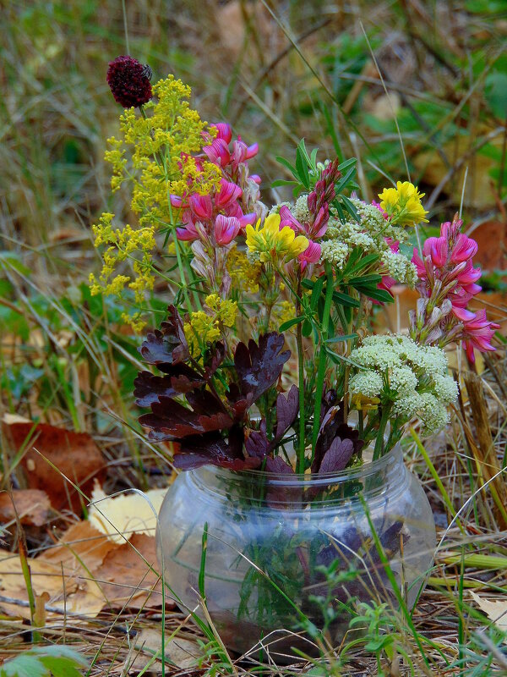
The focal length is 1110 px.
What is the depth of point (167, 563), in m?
0.490
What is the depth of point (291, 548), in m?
0.447
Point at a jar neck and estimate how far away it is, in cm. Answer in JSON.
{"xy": [307, 483], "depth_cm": 44.1}
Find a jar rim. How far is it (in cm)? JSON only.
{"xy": [314, 476], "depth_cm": 44.1}
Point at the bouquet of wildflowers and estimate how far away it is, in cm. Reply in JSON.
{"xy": [274, 294], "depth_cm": 44.7}
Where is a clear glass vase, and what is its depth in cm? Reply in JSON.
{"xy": [294, 547], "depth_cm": 44.6}
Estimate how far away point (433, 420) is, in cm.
43.9
